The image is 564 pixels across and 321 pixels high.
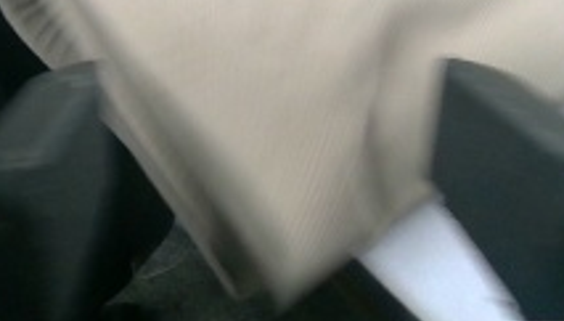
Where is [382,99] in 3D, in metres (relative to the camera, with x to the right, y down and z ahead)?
(0.025, -0.015, 0.145)

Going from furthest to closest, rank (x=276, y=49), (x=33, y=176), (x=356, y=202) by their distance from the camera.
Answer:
(x=276, y=49) → (x=356, y=202) → (x=33, y=176)

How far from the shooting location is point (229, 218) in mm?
125

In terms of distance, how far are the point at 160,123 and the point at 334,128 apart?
4.2 cm

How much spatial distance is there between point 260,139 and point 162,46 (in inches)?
1.67

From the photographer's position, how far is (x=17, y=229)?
0.068 meters

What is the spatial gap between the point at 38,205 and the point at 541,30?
13.8 centimetres

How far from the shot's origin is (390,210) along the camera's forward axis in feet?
0.430

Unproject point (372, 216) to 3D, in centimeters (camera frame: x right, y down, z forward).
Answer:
(1.9, 1.2, 12.9)

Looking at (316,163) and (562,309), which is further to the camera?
(316,163)

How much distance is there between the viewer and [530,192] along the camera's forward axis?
0.261 ft

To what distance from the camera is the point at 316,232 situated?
121mm

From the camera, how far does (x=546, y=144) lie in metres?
0.076

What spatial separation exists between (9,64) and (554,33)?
0.937 feet

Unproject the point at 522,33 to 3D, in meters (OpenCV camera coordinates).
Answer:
(0.064, -0.034, 0.158)

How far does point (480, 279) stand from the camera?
0.137m

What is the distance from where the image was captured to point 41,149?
0.073m

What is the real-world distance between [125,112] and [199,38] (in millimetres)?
31

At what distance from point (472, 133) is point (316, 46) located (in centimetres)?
7.3

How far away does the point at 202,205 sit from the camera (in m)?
0.131

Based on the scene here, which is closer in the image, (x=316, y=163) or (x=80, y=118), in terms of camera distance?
(x=80, y=118)

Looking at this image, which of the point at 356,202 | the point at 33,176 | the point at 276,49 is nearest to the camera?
the point at 33,176
